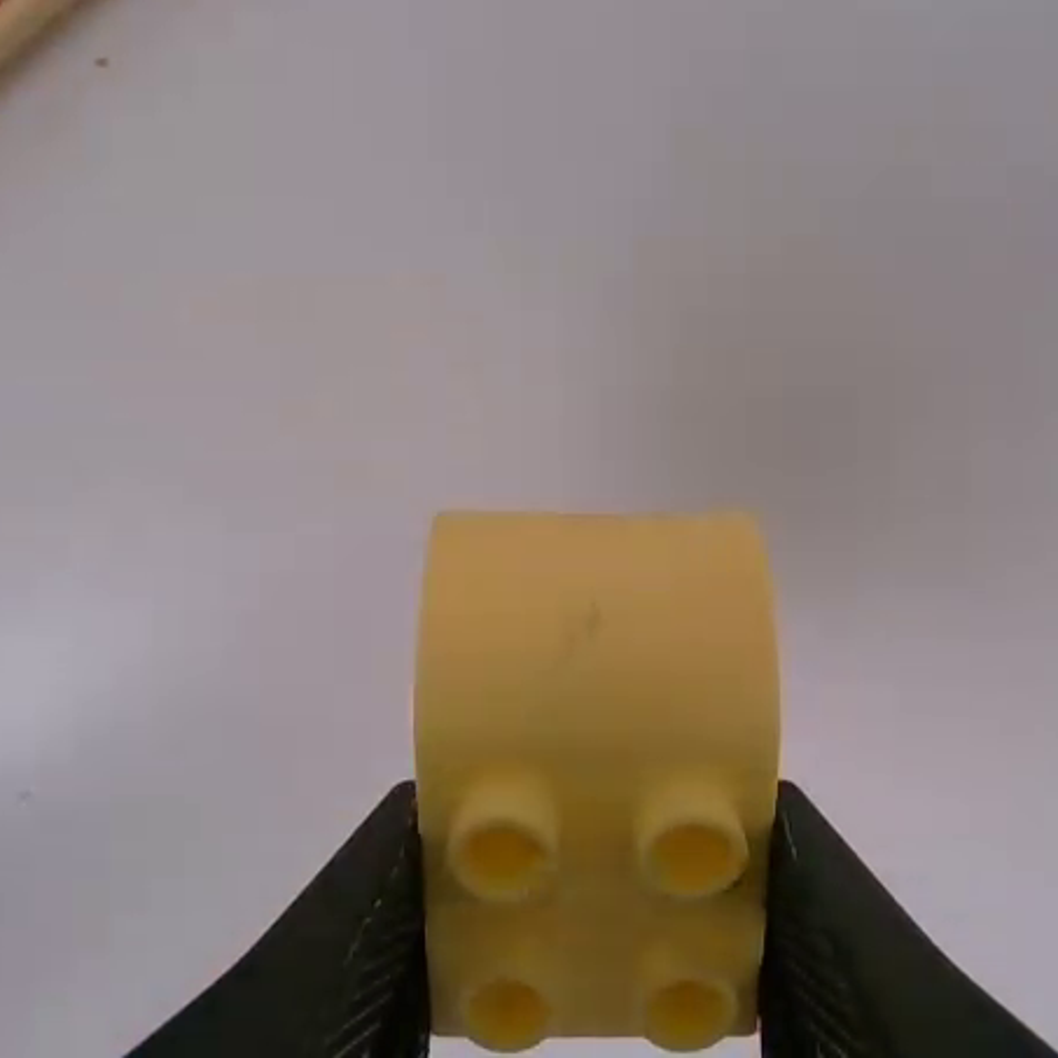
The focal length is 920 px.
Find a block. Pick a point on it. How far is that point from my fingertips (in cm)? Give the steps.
Where the fingertips would meet: at (582, 837), depth: about 9.5 cm
Block: at (596, 697), depth: about 8.1 cm
Forward = object depth - fingertip depth = 8.1 - 9.5 = -1.4 cm
Right of the fingertips: about 0.1 cm
Down from the fingertips: about -1.8 cm
Straight-line distance = sqrt(forward^2 + right^2 + down^2) = sqrt((-1.4)^2 + 0.1^2 + (-1.8)^2) = 2.3 cm
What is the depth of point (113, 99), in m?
0.172
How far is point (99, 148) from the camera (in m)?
0.174
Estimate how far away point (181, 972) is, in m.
0.206
